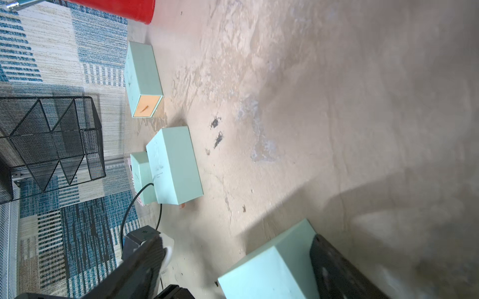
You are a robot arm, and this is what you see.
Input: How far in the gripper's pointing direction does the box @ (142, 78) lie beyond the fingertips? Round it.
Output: About 9 inches along the axis.
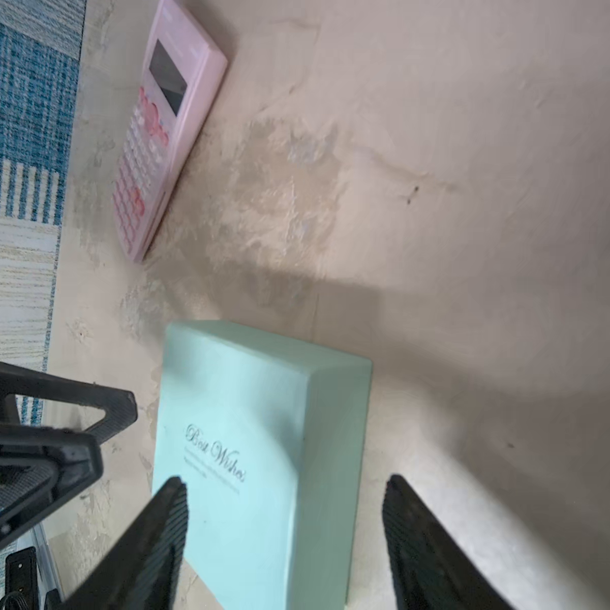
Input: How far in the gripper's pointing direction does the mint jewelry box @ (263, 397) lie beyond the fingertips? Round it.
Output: About 1 inch along the axis.
